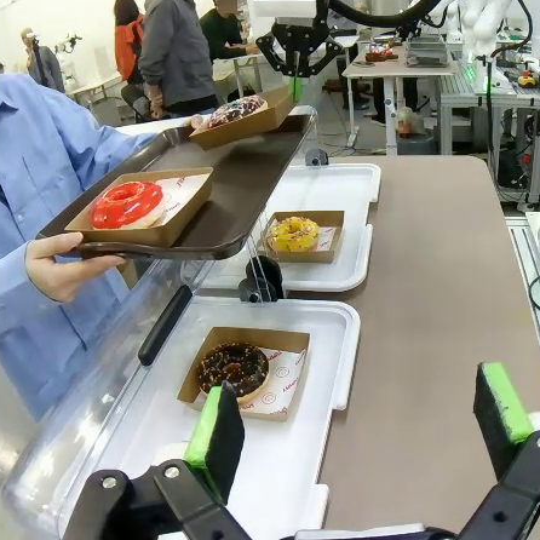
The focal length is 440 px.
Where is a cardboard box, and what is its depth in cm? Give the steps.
Position in the image: (264, 121)
Opposite edges: (204, 147), (291, 98)
Size in pixels = √((291 − 204)² + (147 − 98)²) = 100 px
Real size ≈ 14.9 cm
Depth = focal length × real size ÷ size in pixels = 440 × 14.9 ÷ 100 = 65.6 cm
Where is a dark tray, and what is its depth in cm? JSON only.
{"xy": [251, 165], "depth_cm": 57.8}
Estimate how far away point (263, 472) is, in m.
0.431
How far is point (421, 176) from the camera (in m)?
0.986
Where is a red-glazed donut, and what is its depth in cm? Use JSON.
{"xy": [125, 207], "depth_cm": 45.1}
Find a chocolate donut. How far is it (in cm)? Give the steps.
Position in the image: (237, 363)
Opposite edges: (197, 371), (268, 371)
Size in pixels = 268 − 197 = 71 px
Real size ≈ 9.0 cm
Depth = focal length × real size ÷ size in pixels = 440 × 9.0 ÷ 71 = 55.8 cm
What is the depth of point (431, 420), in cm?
47.3
